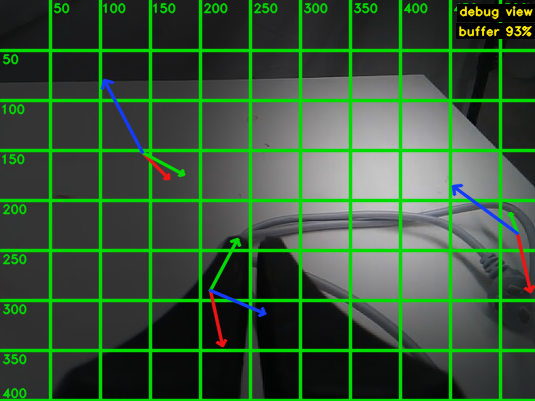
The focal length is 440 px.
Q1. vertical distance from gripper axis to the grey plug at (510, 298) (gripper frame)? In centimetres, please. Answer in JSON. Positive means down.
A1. {"down_cm": 12.0}

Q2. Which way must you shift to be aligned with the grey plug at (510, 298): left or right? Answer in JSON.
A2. {"value": "right"}

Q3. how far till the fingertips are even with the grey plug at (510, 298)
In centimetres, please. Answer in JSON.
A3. {"value_cm": 15.5}

